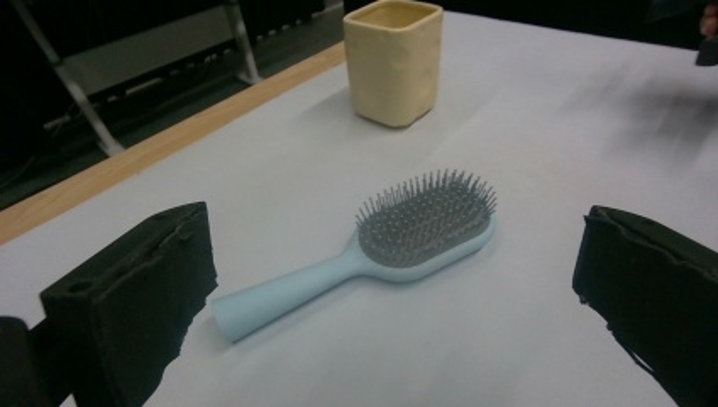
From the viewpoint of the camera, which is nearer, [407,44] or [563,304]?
[563,304]

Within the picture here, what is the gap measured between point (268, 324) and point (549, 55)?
52.4cm

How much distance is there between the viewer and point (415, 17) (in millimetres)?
390

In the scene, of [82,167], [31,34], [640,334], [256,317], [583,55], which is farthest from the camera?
[82,167]

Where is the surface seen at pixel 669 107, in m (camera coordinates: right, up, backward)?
(0.347, 0.108, -0.408)

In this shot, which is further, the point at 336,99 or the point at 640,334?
the point at 336,99

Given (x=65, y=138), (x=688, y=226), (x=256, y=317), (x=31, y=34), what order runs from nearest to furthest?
(x=256, y=317) → (x=688, y=226) → (x=31, y=34) → (x=65, y=138)

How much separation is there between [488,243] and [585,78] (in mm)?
320

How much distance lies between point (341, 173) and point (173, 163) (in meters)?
0.19

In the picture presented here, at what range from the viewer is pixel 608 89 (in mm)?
445

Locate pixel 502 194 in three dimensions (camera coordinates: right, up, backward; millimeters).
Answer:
(129, 9, -331)

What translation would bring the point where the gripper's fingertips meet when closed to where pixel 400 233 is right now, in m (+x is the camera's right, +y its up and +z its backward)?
(0.021, -0.014, -0.157)

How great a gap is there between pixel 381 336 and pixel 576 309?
133 mm

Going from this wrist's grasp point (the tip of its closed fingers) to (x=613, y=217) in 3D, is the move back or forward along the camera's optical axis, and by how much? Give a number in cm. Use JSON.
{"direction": "back", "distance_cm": 3.4}

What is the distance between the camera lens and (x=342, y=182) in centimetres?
36.0

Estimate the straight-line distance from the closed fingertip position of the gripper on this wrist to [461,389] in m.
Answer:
0.15

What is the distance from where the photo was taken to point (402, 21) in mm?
399

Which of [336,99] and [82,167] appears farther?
[82,167]

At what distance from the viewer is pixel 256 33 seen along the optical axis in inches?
92.20

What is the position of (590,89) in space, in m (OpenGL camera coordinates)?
(0.284, 0.141, -0.449)

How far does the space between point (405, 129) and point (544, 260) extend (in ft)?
0.68

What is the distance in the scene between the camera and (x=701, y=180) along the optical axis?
0.32 meters

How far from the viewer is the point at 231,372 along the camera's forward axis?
23.3 centimetres

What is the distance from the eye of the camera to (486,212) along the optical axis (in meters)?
0.28

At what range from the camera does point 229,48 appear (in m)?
2.23

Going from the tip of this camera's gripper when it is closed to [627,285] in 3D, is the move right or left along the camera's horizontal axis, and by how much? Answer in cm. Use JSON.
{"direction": "right", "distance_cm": 4.6}

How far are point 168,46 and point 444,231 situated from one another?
5.904 ft
